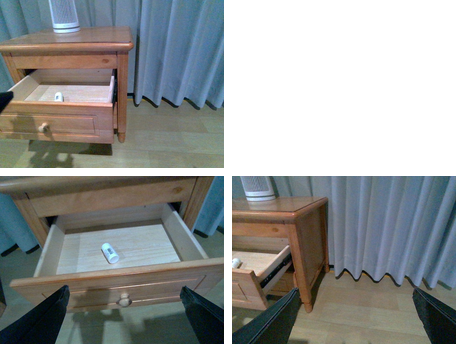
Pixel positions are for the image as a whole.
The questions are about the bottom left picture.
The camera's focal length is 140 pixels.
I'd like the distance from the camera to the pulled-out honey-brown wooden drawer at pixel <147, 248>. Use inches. 16.5 in
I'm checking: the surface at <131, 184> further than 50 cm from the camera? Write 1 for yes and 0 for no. 0
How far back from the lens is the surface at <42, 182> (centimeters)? 27.6 cm
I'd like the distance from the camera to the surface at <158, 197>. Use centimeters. 32.8 cm
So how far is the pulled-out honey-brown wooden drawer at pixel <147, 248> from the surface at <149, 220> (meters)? 0.136 m
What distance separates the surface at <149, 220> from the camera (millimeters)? 498 mm
